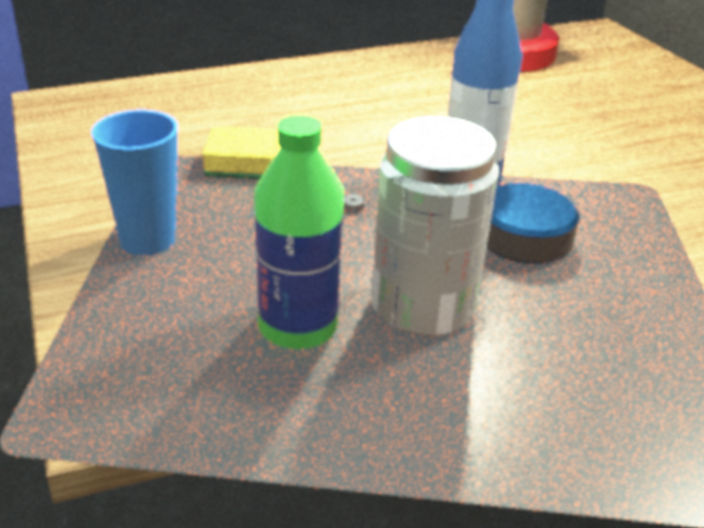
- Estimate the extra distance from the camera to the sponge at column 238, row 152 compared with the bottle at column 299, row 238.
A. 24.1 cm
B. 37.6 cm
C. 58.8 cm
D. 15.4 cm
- A
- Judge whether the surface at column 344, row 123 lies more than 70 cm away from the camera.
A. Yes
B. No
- A
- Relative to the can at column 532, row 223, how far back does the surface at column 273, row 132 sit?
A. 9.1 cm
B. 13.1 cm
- B
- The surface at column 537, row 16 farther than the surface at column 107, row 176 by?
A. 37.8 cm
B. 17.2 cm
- A
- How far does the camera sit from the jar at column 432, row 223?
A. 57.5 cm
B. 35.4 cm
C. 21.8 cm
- A
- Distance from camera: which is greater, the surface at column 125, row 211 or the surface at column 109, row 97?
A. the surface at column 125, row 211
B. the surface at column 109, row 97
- B
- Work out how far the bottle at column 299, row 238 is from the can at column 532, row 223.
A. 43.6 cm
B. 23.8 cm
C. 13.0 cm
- B
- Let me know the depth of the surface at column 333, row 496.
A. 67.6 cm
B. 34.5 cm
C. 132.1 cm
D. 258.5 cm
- C
